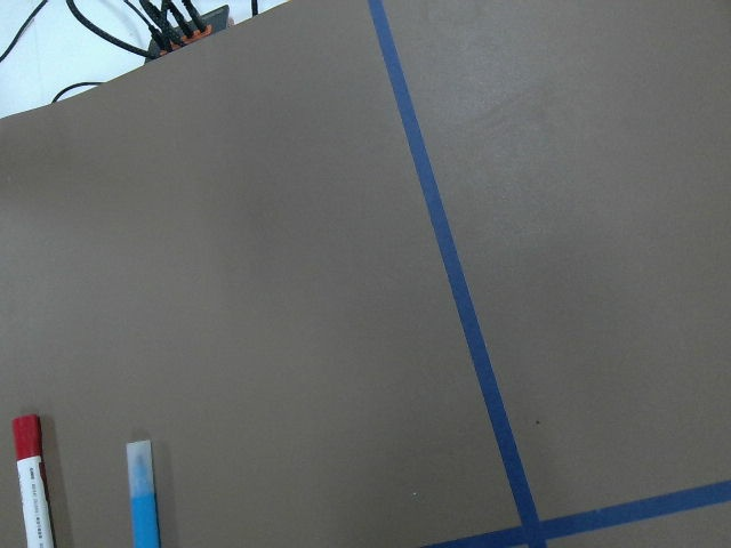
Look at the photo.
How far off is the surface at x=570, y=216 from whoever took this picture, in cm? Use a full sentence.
In camera coordinates, the surface at x=570, y=216 has a depth of 32.7 cm.

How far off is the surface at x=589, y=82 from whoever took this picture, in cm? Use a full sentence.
In camera coordinates, the surface at x=589, y=82 has a depth of 33.9 cm.

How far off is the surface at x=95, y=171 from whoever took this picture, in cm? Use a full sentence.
In camera coordinates, the surface at x=95, y=171 has a depth of 42.7 cm.

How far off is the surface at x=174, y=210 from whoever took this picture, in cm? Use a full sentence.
In camera coordinates, the surface at x=174, y=210 has a depth of 40.1 cm.

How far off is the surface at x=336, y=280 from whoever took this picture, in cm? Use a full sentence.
In camera coordinates, the surface at x=336, y=280 has a depth of 35.8 cm.

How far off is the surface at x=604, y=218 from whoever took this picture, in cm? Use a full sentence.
In camera coordinates, the surface at x=604, y=218 has a depth of 32.2 cm.

